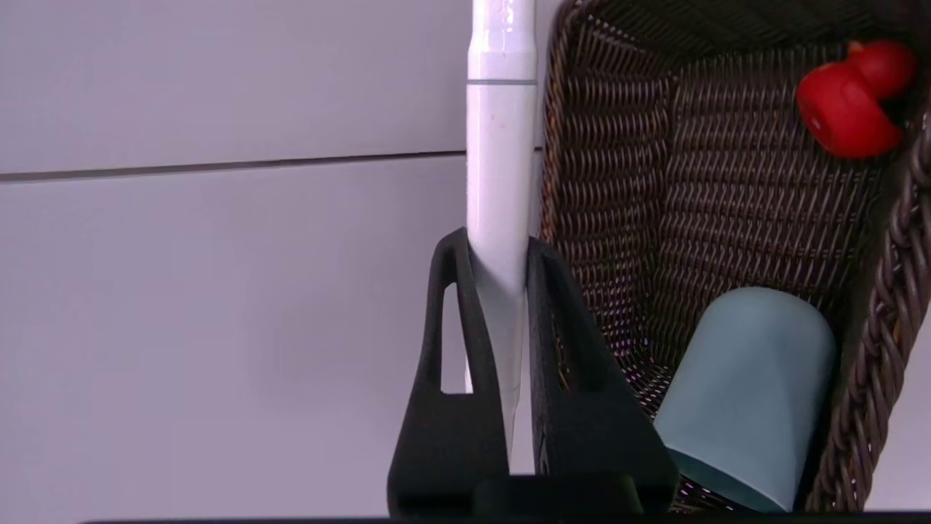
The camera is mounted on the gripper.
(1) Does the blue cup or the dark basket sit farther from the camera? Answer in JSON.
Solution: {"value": "dark basket"}
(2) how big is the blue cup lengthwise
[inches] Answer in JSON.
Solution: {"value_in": 4.6}
